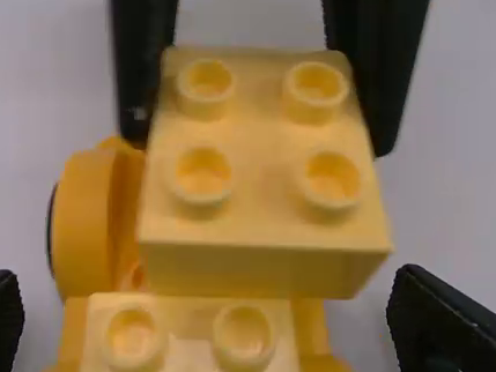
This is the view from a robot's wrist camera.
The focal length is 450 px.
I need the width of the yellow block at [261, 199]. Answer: about 3.3 cm
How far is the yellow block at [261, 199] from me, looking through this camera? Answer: about 6.1 cm
